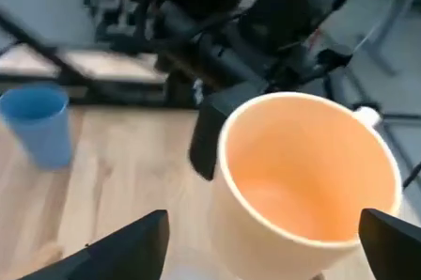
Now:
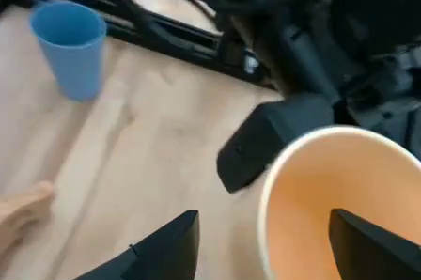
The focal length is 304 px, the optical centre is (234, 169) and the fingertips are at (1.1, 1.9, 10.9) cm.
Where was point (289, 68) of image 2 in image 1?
[225, 77]
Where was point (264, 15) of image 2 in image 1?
[192, 45]
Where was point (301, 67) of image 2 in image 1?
[231, 72]
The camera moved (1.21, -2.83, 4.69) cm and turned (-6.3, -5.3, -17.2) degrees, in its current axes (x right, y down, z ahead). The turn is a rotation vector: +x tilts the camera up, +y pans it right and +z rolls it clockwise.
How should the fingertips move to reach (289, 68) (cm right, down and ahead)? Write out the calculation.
Same point in image 1: (225, 77)
Lens distortion: too large to triangulate
Depth by eye ≈ 17.3 cm
Right of the camera = (x - centre x) * depth / focal length = (289 - 234) * 17.3 / 304 = 3.1 cm
Down from the camera = (y - centre y) * depth / focal length = (68 - 169) * 17.3 / 304 = -5.7 cm
Offset = (right, down, depth) - fingertips = (3.1, -5.7, 17.3) - (1.1, 1.9, 10.9) = (2.0, -7.6, 6.4) cm
Between the fingers? no
